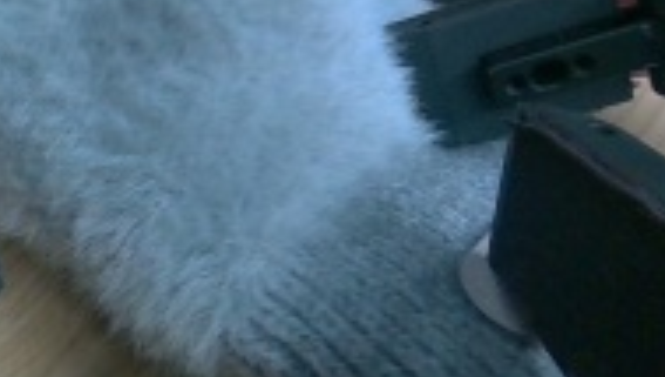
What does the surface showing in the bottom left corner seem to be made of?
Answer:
Wood, or something wood-like
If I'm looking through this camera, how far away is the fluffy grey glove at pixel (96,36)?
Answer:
92 millimeters
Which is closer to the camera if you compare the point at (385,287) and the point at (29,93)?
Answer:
the point at (29,93)
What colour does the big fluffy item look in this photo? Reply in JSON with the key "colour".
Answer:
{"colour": "blue-grey"}
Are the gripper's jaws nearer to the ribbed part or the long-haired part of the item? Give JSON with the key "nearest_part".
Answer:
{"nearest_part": "ribbed"}
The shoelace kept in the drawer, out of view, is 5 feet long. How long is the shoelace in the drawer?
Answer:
The shoelace is 5 feet long.
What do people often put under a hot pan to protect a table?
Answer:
A trivet or heat mat
